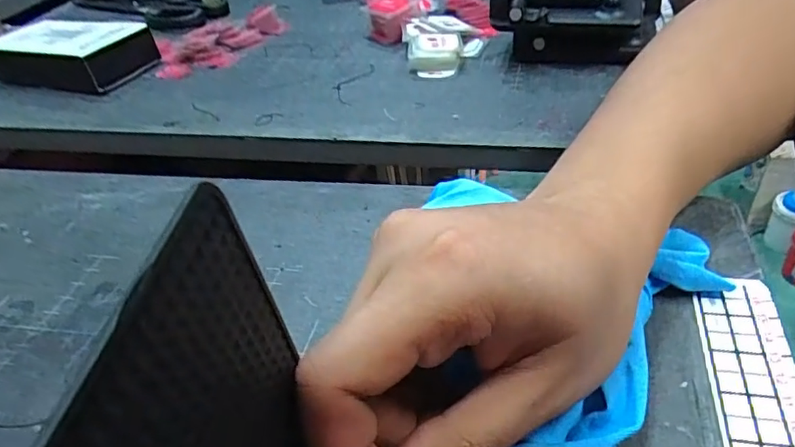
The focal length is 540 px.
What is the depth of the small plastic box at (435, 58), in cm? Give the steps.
Edge pixels: (407, 55), (461, 56)
True size: about 4.3 cm
Size in the image = sqrt((461 - 407)^2 + (56 - 55)^2) = 54 px
Depth = focal length * true size / size in the image = 540 * 4.3 / 54 = 43.0 cm
